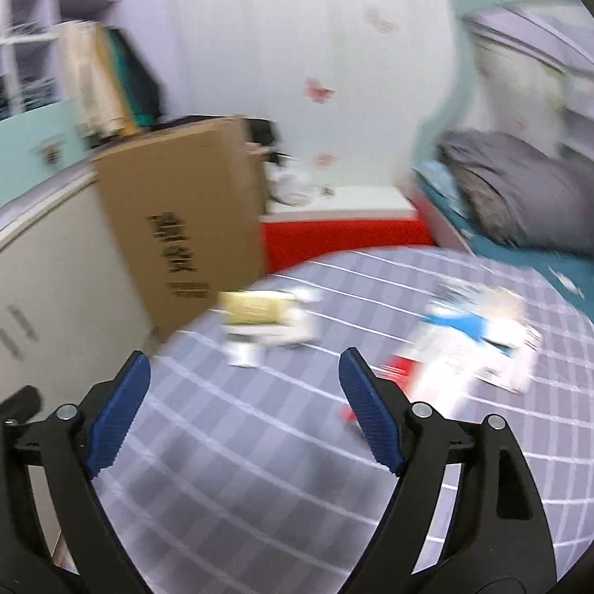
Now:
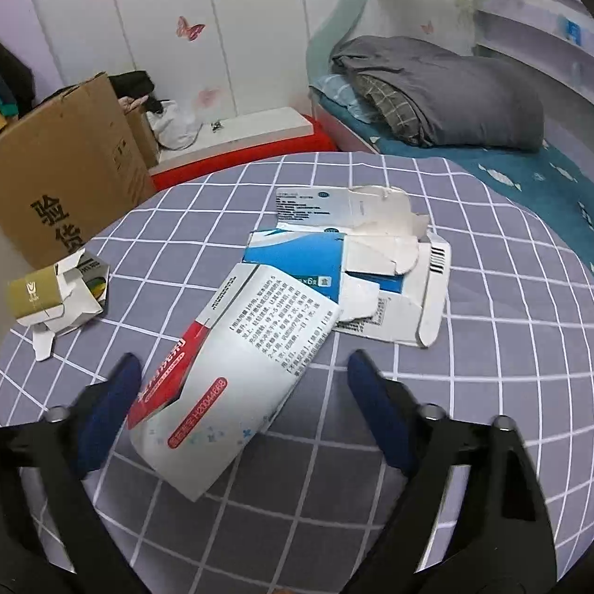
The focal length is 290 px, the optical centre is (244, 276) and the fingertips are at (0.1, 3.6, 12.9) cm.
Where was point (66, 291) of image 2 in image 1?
[292, 315]
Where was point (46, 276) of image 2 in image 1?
[273, 299]
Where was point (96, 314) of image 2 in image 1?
[308, 340]
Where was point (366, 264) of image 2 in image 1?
[496, 338]
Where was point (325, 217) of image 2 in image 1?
[471, 304]
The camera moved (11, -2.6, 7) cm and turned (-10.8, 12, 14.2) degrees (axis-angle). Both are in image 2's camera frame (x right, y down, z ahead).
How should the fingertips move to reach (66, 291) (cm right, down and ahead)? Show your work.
Same point in image 1: (292, 315)
Lens distortion: too large to triangulate
Estimated depth ≈ 16.5 cm
Right of the camera ≈ -11.7 cm
Down from the camera ≈ 1.0 cm
From the fingertips = (right, down, depth) - fingertips = (-11.7, 1.0, 16.5) - (0.1, 3.6, 12.9) = (-11.8, -2.6, 3.6) cm
Between the fingers? no
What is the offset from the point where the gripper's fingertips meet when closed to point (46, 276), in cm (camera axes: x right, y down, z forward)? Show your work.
Same point in image 1: (273, 299)
Lens distortion: too large to triangulate
Estimated depth ≈ 16.4 cm
Right of the camera ≈ -13.5 cm
Down from the camera ≈ 0.0 cm
From the fingertips = (right, down, depth) - fingertips = (-13.5, 0.0, 16.4) - (0.1, 3.6, 12.9) = (-13.6, -3.6, 3.5) cm
Between the fingers? no
